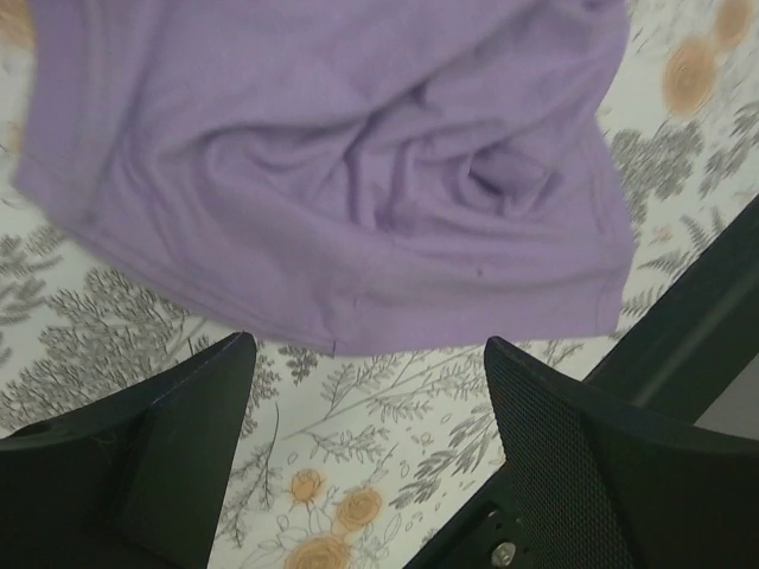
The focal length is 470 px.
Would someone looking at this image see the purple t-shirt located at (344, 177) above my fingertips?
Yes.
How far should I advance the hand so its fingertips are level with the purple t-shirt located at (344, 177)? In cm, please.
9.5 cm from the fingertips.
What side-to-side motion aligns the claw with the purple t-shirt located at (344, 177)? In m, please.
It's 0.011 m to the left.
